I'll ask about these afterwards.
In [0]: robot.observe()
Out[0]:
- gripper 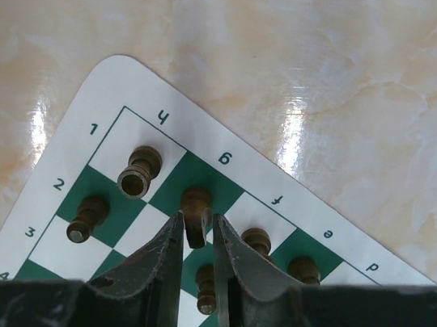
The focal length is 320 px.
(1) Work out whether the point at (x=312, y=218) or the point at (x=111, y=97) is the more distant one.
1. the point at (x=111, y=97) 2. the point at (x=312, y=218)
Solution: 2. the point at (x=312, y=218)
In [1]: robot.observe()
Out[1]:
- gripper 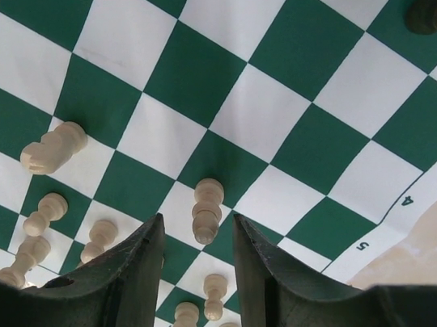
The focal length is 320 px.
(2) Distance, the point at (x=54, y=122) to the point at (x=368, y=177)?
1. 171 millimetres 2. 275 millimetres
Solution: 1. 171 millimetres
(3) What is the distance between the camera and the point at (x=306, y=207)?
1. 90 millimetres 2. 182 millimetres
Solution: 2. 182 millimetres
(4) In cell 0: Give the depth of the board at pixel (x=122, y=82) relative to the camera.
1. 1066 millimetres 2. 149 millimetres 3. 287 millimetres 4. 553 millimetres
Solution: 2. 149 millimetres
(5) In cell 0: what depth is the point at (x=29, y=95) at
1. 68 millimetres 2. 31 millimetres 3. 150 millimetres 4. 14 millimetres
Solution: 3. 150 millimetres
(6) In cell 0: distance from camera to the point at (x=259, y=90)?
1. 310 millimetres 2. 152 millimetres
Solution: 2. 152 millimetres
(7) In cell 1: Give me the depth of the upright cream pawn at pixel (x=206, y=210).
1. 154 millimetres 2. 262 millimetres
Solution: 1. 154 millimetres
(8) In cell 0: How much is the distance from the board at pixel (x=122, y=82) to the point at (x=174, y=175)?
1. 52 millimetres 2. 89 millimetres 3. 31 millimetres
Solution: 1. 52 millimetres
